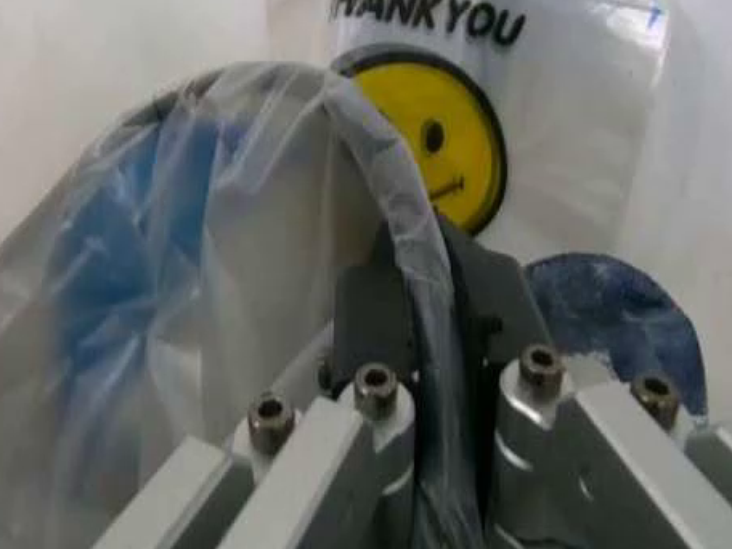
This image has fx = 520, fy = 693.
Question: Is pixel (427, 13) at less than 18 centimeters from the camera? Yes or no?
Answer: no

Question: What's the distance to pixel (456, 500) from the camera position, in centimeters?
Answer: Estimated at 9.4 centimeters.

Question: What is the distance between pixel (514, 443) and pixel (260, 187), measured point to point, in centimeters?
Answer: Approximately 9.4 centimeters.

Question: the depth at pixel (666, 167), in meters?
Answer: Somewhere near 0.343 meters.

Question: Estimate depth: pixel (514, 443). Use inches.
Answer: 3.3 inches.

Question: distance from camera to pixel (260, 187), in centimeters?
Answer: Roughly 15.1 centimeters.

